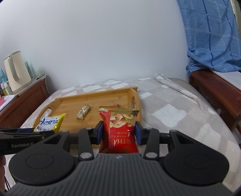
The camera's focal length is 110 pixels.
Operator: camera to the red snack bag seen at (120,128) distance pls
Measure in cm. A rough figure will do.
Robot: 12 cm.
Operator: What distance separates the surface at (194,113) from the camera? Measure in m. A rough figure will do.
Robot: 0.28 m.
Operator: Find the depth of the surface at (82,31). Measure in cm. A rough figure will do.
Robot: 55 cm.
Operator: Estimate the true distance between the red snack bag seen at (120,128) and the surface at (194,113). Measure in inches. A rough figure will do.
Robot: 11 in.
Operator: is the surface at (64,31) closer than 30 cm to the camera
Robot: No.
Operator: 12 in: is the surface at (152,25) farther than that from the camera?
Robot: Yes.
